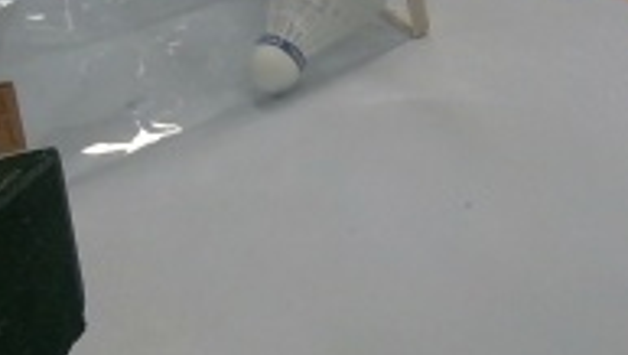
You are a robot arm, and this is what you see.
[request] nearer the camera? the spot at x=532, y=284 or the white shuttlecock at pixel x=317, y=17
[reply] spot at x=532, y=284
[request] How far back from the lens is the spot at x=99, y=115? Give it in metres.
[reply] 0.356
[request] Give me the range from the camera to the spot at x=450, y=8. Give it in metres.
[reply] 0.420
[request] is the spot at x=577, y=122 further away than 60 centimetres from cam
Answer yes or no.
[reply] No.
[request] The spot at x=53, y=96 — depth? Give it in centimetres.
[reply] 37.0
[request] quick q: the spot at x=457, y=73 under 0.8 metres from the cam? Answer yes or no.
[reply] Yes.
